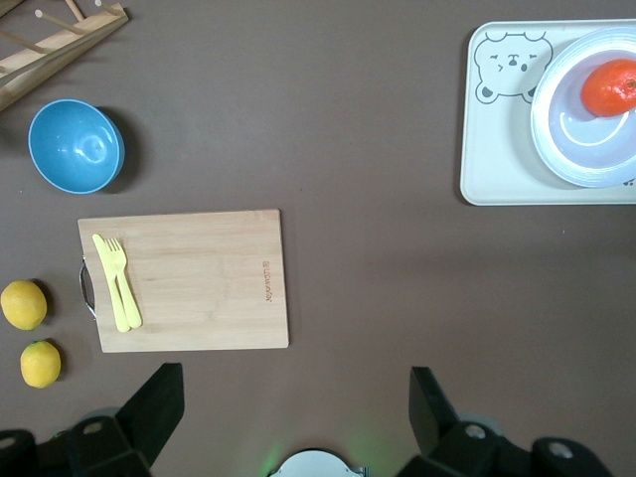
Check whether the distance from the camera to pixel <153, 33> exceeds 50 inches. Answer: no
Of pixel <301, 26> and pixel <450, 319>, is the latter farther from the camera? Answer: yes
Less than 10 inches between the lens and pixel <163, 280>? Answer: no
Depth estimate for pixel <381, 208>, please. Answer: approx. 24.6 inches
